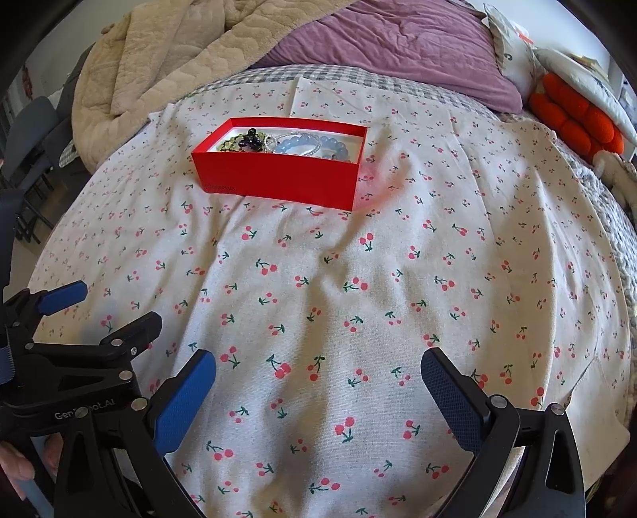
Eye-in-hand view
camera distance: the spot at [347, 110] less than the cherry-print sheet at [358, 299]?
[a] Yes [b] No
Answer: [b] No
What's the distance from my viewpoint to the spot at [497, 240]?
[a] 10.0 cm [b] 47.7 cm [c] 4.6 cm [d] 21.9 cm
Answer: [d] 21.9 cm
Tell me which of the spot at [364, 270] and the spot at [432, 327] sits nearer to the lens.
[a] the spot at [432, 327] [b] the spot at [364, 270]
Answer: [a] the spot at [432, 327]
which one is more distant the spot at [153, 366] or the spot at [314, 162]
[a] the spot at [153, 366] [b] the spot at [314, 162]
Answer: [b] the spot at [314, 162]
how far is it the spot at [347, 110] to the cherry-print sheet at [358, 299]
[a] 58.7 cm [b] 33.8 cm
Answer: [b] 33.8 cm
